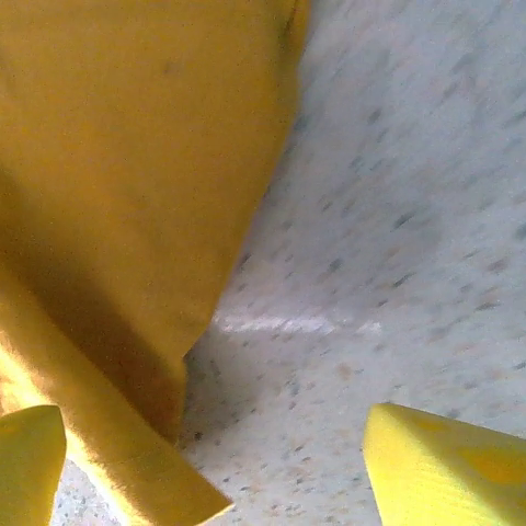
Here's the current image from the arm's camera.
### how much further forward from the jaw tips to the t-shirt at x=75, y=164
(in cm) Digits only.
6.1

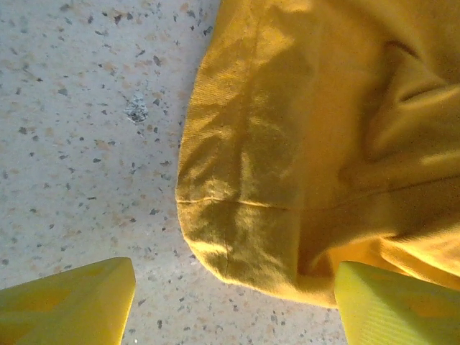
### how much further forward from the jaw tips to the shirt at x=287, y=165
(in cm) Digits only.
2.3

